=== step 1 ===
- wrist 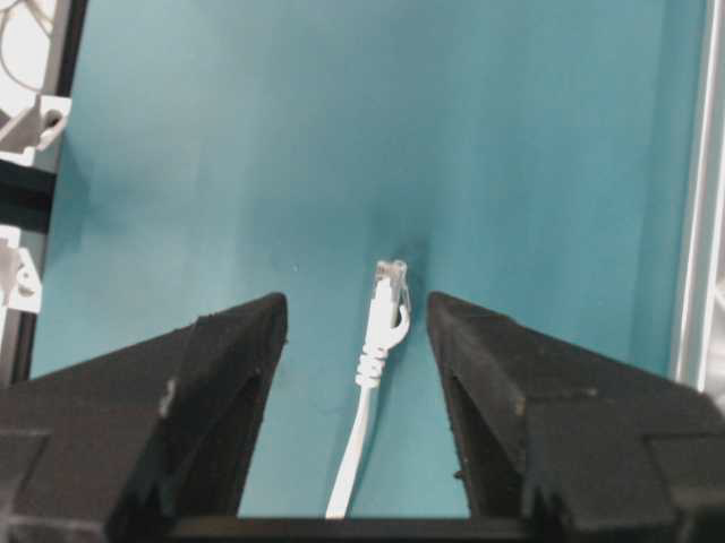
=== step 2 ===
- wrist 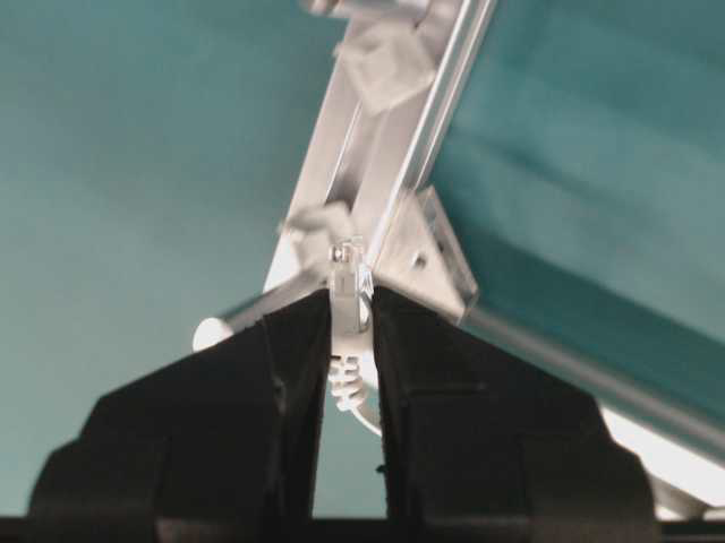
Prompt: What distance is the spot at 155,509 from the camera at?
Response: 2.7 inches

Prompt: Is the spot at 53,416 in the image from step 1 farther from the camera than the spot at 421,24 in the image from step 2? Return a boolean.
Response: False

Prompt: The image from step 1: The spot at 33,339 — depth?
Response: 10.3 inches

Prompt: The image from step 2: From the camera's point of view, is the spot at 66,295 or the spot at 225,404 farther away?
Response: The spot at 66,295

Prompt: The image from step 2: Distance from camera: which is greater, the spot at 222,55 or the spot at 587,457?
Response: The spot at 222,55

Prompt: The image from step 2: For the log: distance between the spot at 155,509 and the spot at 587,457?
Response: 1.7 inches

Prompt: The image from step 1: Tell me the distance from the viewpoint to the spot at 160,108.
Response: 10.0 inches

